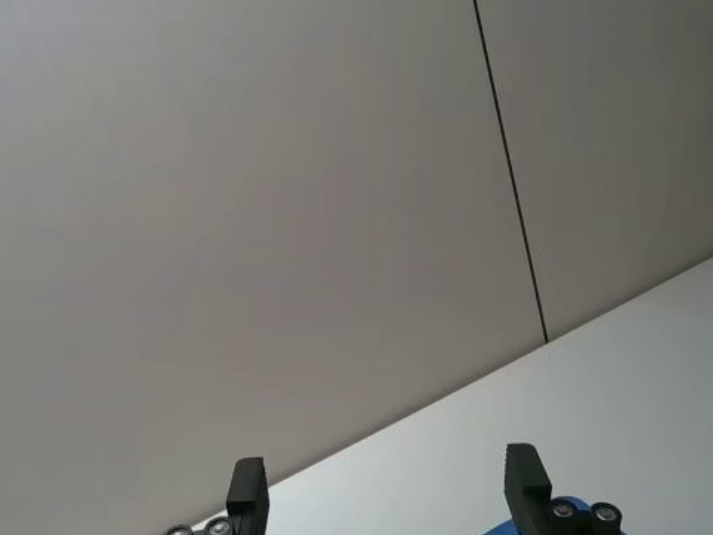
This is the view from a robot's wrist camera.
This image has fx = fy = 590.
From the lens, the point at (130, 236) is about 48.5 centimeters away.
The depth of the point at (185, 103) is 48.8 centimeters.
Relative to the camera, the point at (357, 213) sits at a depth of 56.5 centimeters.
The distance from the camera to the point at (683, 398) is 52.6 centimeters.
Depth-wise, of the point at (663, 190) and the point at (368, 179), the nearer is the point at (368, 179).
The actual distance between the point at (185, 103) and the point at (663, 190) is close to 57.2 centimeters.
